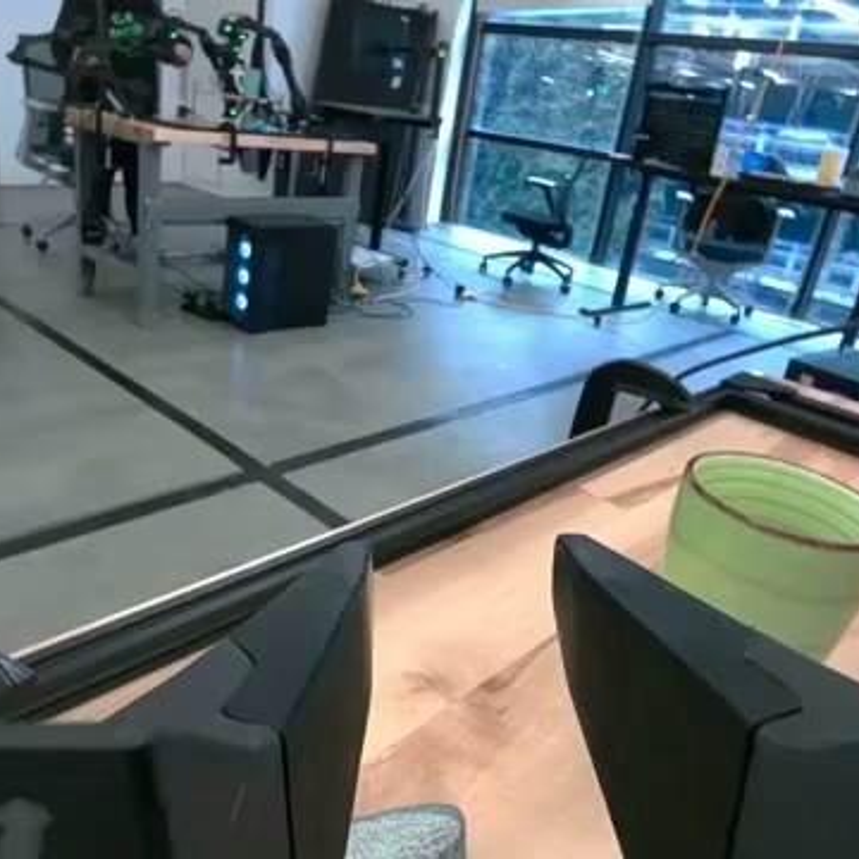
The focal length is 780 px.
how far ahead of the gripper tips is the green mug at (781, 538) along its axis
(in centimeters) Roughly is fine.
approximately 18 centimeters

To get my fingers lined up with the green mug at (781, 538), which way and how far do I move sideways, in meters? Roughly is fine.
right: 0.15 meters

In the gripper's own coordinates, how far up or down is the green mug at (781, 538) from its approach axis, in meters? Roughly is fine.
down: 0.09 meters

